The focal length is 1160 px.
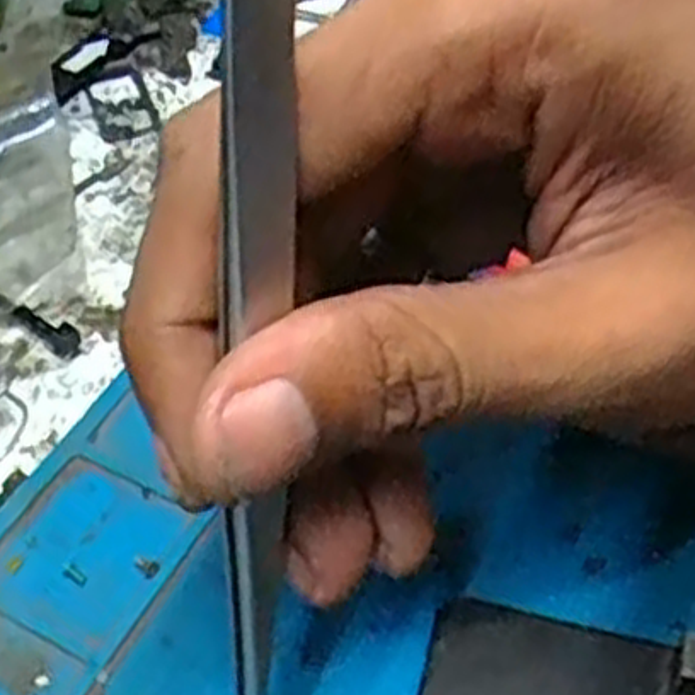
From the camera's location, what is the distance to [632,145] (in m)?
0.14

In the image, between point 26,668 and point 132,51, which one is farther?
point 132,51

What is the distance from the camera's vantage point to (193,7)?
12.07 inches

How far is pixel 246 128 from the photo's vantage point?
0.12 metres

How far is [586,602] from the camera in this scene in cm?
18.8

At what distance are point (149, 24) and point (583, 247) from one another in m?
0.20

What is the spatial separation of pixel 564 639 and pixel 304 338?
78mm

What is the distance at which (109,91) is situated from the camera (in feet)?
0.94

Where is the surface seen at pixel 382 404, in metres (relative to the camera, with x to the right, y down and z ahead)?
(0.004, 0.006, 0.132)

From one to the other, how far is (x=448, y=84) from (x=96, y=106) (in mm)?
174

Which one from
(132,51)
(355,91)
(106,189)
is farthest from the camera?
(132,51)

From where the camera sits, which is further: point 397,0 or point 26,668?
point 26,668

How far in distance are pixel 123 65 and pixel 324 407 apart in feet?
0.62

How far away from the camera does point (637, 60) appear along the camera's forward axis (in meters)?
0.13

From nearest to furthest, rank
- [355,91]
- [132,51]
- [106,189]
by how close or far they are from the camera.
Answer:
[355,91] → [106,189] → [132,51]

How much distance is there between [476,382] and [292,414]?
22 mm

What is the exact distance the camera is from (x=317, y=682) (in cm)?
18.1

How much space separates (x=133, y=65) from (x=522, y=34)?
0.614 feet

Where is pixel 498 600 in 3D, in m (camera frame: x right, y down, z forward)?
(0.024, 0.040, 0.186)

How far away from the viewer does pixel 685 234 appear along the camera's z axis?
0.14 m

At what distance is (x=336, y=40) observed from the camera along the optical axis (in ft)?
0.42

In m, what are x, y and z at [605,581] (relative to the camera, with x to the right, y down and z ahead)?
(0.041, 0.037, 0.191)
